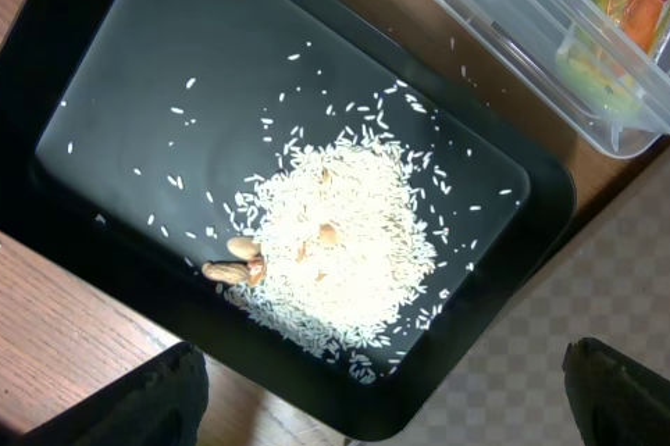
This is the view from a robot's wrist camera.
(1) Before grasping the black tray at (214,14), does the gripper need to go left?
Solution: Yes
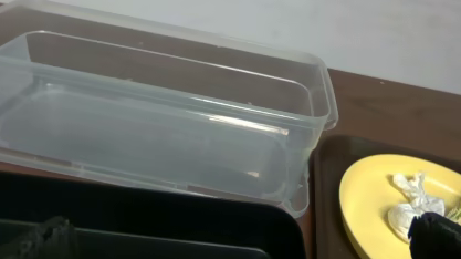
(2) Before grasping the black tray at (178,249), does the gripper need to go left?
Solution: Yes
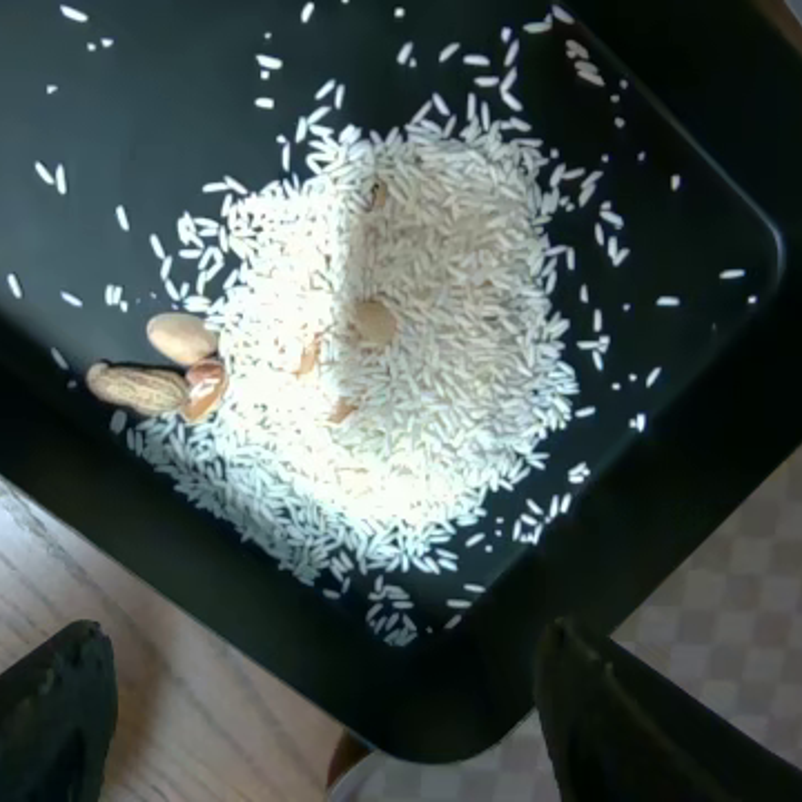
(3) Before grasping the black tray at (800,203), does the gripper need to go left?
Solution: No
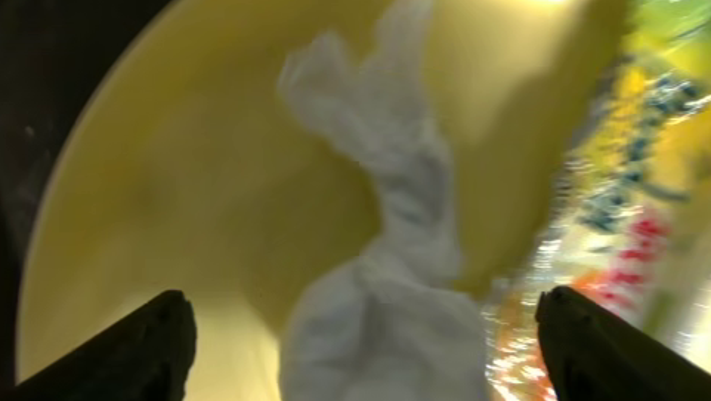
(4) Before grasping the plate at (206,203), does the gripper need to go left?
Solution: Yes
